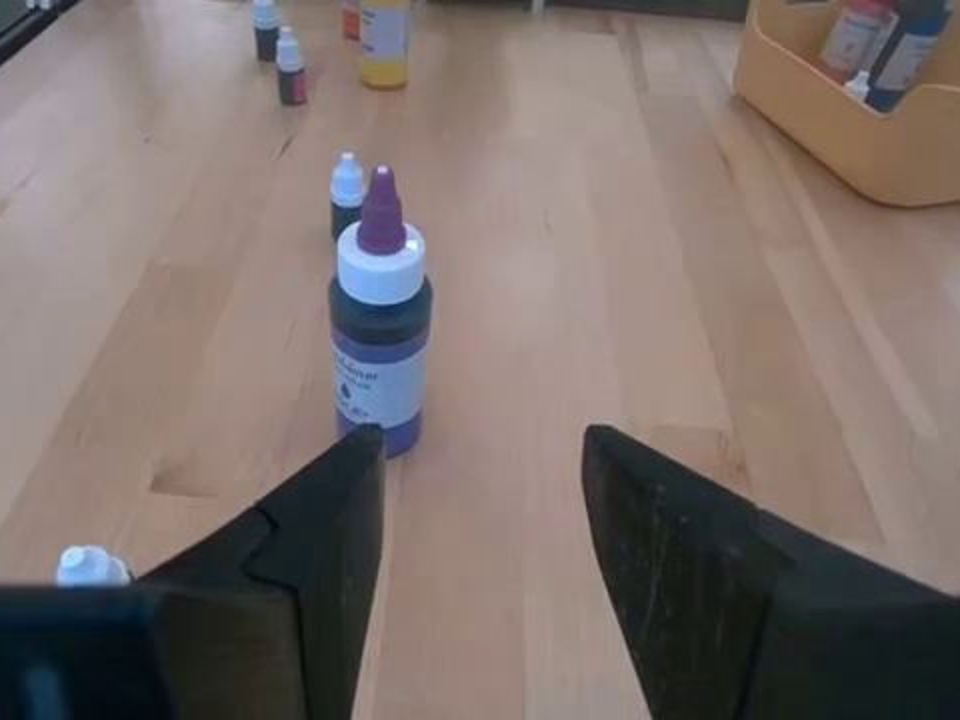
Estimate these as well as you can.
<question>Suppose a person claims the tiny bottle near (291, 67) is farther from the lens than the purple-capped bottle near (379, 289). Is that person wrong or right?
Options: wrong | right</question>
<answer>right</answer>
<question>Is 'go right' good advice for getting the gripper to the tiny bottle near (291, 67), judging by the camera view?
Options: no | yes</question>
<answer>no</answer>
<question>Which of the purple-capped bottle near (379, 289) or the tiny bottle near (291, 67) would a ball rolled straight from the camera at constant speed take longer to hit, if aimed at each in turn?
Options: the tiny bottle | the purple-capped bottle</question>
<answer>the tiny bottle</answer>
